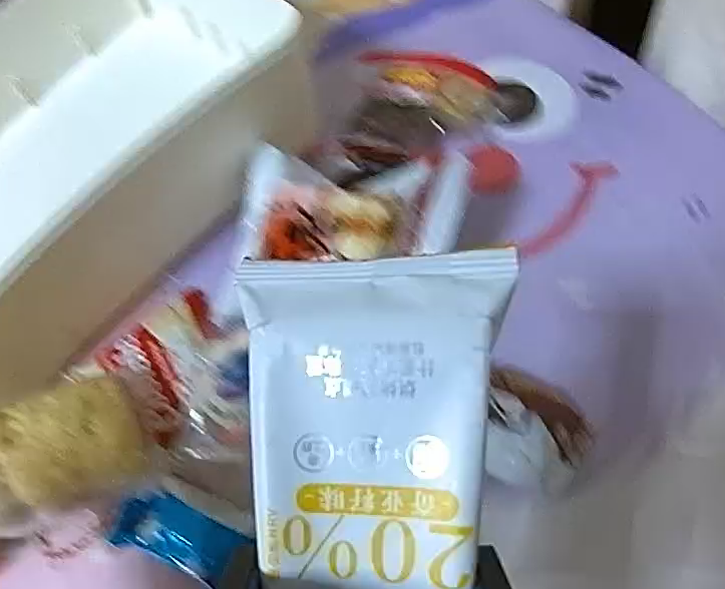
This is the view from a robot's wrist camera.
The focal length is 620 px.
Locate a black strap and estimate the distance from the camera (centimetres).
Not visible.
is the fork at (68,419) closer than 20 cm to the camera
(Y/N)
No fork visible.
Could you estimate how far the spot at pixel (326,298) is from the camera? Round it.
~12 cm.
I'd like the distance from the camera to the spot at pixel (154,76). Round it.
~41 cm.
